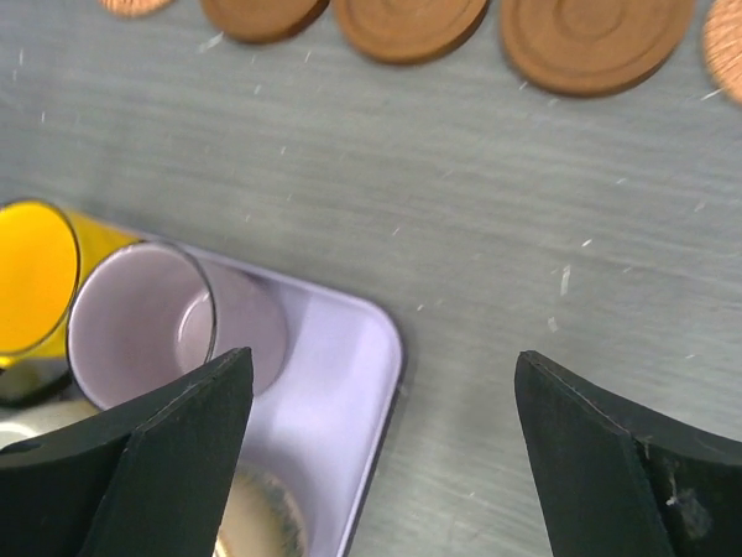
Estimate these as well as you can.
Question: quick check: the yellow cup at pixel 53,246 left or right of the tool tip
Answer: left

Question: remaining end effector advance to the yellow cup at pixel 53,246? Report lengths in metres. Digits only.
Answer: 0.132

